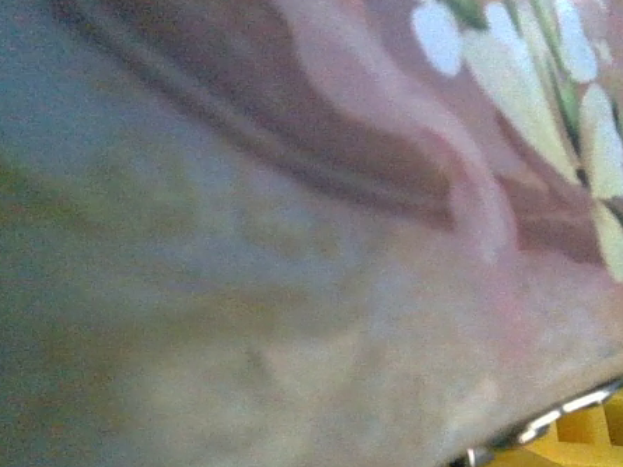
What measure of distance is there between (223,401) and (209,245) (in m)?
0.013

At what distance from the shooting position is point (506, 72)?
6.7cm

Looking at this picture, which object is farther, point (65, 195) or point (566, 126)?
point (566, 126)

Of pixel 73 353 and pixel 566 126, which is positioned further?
pixel 566 126

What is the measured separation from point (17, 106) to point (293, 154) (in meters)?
0.022

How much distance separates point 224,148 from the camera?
0.049 m

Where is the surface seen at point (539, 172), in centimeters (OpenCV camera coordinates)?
(2.9, -0.8, 6.7)

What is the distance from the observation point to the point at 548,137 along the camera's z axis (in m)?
0.070

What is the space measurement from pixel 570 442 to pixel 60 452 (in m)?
0.100

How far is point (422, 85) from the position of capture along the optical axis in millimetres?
59

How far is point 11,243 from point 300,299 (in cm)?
2.3

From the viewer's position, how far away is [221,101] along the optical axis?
0.163ft

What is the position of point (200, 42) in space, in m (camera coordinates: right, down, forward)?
(-0.009, -0.016, 0.049)

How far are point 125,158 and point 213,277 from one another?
0.039ft

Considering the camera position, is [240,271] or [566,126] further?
[566,126]

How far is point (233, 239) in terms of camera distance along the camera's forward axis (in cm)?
4.9

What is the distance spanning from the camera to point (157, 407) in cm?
4.4

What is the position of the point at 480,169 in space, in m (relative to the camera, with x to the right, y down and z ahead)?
(0.019, -0.007, 0.061)

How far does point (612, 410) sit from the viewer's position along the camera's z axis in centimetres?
11.0

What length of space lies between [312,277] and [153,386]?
0.054 feet

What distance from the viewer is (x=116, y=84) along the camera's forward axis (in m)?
0.046
